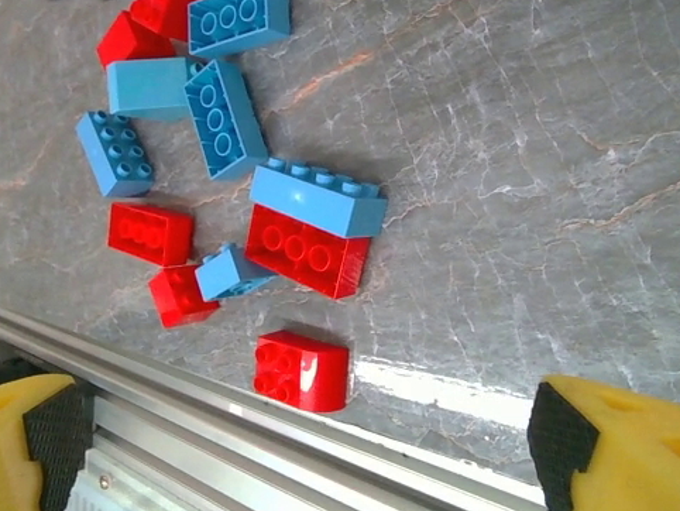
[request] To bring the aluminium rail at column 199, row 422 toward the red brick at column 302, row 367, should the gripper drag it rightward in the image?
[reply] yes
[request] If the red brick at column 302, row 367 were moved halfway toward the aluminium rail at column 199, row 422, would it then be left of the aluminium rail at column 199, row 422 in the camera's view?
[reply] no
